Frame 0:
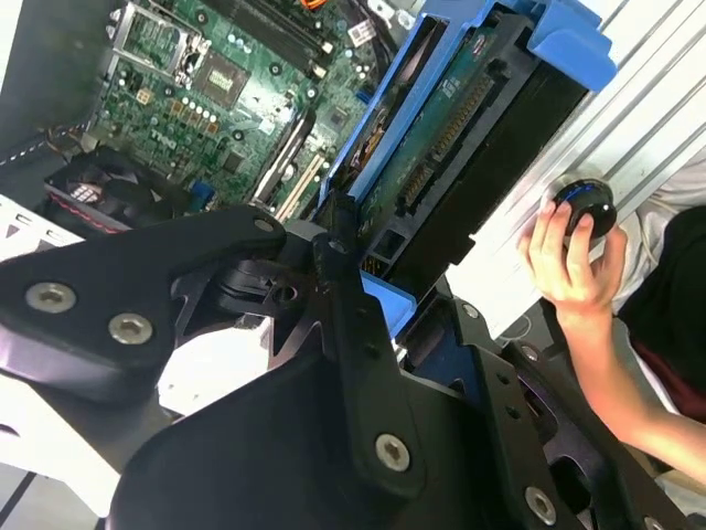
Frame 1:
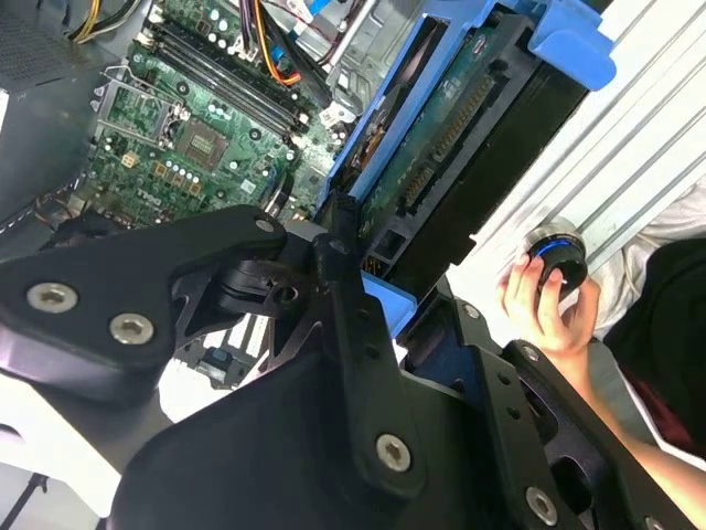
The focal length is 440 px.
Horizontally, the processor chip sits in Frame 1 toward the left.
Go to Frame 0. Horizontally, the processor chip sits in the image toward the left.
